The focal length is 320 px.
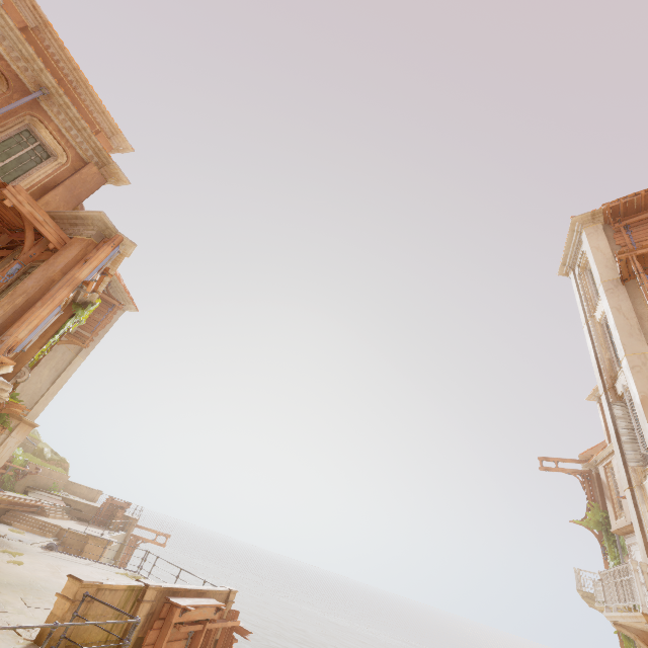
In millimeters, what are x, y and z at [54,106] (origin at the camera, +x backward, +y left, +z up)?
(-11180, 9311, 7494)

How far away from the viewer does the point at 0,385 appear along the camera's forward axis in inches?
312

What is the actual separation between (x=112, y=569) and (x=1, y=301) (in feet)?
50.4

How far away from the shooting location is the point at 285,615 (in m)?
71.2

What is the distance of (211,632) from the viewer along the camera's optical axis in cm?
1152

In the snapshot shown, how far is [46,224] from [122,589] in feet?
33.2

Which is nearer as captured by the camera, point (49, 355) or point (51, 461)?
point (49, 355)

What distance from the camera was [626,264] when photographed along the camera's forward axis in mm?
12852

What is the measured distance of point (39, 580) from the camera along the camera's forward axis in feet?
36.0

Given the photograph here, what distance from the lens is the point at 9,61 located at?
396 inches

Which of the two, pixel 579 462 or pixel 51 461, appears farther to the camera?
pixel 51 461

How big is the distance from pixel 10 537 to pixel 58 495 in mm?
10997

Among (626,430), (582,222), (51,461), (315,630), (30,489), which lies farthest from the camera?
(315,630)

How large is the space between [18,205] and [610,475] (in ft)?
103

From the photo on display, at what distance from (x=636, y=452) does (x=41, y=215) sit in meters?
20.8

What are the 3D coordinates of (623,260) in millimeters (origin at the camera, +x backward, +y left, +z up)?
(-12750, -11774, 2490)

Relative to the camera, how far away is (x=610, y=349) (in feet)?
47.0

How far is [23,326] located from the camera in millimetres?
7457

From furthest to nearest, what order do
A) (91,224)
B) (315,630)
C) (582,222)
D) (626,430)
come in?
(315,630) → (582,222) → (626,430) → (91,224)

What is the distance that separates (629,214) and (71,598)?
957 inches

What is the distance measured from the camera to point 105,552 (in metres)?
19.9

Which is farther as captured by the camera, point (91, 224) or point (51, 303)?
point (91, 224)

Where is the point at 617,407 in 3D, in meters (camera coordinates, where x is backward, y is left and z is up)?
(-12.95, -11.71, -3.34)
